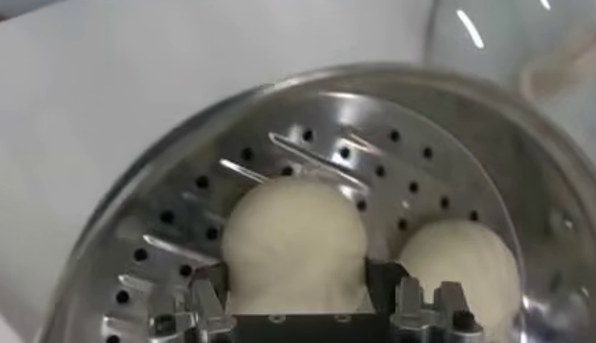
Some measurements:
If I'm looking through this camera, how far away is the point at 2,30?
About 0.328 m.
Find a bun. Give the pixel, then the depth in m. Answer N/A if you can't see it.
293,242, 0.227 m
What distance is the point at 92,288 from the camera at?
About 0.215 m.
